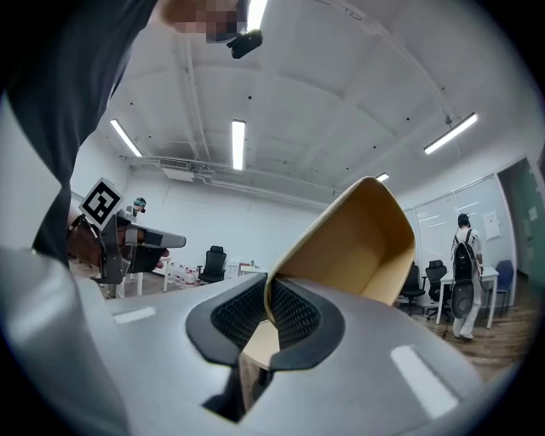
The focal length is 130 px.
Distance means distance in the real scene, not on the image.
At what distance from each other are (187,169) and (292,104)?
3199 millimetres

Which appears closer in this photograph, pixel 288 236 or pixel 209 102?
pixel 209 102

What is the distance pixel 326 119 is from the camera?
97.97 inches

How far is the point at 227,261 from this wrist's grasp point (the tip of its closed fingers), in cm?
387.9

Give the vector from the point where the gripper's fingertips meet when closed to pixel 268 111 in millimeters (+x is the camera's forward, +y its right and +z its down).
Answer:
(2384, -88, -2412)

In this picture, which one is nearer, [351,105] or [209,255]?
[351,105]

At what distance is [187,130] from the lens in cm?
243.6

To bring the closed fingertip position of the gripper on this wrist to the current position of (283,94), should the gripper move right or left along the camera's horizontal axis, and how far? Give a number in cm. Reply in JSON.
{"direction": "right", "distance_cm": 22.2}

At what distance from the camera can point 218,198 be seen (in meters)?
3.977

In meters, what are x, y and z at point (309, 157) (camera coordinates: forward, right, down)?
(3.656, 1.125, -1.725)

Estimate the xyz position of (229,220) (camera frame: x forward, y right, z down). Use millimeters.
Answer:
(3882, -1354, 184)

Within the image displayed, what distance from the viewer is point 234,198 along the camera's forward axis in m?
4.118

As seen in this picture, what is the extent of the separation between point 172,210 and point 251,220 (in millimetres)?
2605

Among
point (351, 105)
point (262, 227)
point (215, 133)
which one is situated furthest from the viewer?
point (262, 227)

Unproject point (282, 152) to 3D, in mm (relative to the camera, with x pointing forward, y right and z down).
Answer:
(3690, 291, -1910)

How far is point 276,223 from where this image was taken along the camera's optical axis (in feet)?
13.927

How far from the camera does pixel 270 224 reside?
418.5cm

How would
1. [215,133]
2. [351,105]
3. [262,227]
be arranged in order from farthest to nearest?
1. [262,227]
2. [215,133]
3. [351,105]

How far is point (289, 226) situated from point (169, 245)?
423.2 centimetres

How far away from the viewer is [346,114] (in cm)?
223.8

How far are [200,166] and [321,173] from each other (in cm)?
409.0

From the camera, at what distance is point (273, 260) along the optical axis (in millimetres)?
3877

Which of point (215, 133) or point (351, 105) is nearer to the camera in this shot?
point (351, 105)

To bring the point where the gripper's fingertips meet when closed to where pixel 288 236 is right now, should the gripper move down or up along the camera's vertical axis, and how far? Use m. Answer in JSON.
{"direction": "down", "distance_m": 0.687}

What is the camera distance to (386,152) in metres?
2.638

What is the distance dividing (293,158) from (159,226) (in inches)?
187.87

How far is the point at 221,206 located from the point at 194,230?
112.4cm
